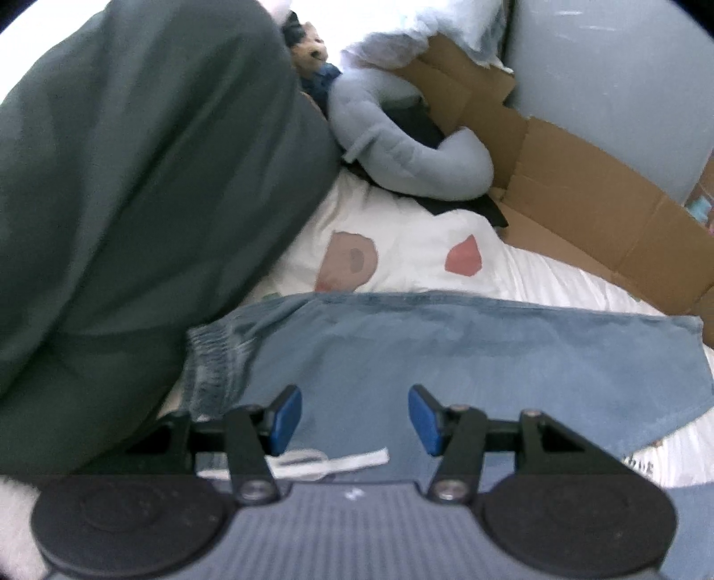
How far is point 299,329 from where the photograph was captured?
40.0 cm

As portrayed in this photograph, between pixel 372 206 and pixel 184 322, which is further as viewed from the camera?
pixel 372 206

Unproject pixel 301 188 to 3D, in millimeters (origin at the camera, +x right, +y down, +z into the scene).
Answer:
(-61, -146, 410)

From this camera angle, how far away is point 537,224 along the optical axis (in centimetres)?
58.6

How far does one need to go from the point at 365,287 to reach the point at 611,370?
1.309 ft

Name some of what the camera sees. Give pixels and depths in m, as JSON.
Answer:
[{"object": "white drawstring", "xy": [340, 463], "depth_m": 0.298}, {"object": "grey neck pillow", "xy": [411, 165], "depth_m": 0.430}, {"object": "elastic waistband", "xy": [214, 362], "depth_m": 0.356}, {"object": "dark green blanket", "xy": [134, 179], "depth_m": 0.252}, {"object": "white patterned sheet", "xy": [415, 250], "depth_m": 0.442}]

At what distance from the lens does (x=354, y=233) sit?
1.484ft

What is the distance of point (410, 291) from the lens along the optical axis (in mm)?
431

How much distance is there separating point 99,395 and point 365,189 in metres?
0.462

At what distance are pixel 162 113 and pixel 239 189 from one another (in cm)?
13.3

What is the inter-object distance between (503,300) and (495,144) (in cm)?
32.9

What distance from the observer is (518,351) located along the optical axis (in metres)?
0.395

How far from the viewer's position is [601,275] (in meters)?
0.509

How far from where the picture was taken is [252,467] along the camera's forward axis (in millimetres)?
66

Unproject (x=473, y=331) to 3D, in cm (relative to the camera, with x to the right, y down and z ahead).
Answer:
(16.3, 3.9, 40.7)

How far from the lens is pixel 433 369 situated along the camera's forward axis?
380mm

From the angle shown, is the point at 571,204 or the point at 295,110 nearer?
the point at 295,110

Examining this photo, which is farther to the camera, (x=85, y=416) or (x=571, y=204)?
(x=571, y=204)
